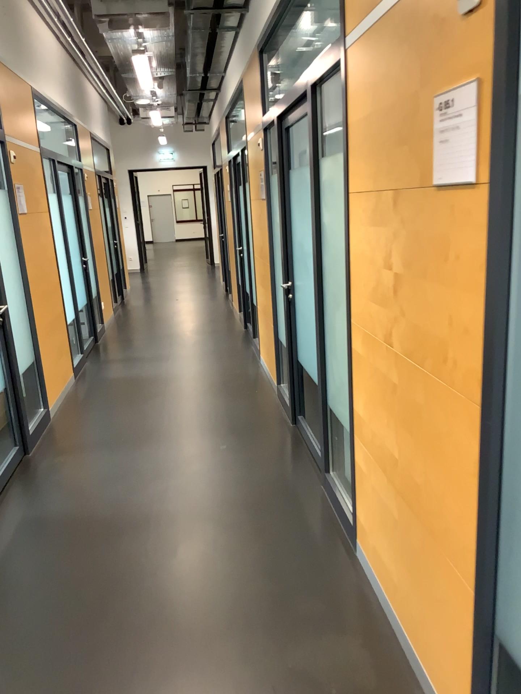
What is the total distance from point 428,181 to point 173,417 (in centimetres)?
321

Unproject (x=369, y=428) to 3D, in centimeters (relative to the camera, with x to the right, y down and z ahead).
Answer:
(42, 34, 218)

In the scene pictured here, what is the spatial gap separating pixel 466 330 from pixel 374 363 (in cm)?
71

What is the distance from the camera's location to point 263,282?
15.4 ft

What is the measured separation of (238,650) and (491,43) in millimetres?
2015

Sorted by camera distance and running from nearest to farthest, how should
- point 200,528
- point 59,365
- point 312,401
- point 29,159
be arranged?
point 200,528
point 312,401
point 29,159
point 59,365

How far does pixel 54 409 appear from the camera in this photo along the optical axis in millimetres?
4602

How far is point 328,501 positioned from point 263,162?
2544mm

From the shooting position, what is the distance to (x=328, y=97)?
2918 millimetres

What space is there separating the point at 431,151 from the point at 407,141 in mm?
187

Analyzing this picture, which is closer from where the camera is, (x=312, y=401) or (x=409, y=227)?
(x=409, y=227)

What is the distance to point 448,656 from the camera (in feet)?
5.34

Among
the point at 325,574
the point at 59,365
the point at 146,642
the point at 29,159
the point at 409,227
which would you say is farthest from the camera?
the point at 59,365

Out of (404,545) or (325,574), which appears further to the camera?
(325,574)

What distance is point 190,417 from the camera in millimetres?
4301

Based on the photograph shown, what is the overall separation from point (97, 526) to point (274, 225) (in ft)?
8.20

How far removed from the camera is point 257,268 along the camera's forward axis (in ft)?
15.5

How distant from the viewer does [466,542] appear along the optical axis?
146cm

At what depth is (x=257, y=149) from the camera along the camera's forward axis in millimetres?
4324

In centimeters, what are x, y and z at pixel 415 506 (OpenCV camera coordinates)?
(48, 52, 178)

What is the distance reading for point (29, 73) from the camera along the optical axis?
4992 millimetres

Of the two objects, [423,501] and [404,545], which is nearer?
[423,501]

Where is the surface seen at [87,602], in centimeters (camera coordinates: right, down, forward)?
(-71, 108, 236)
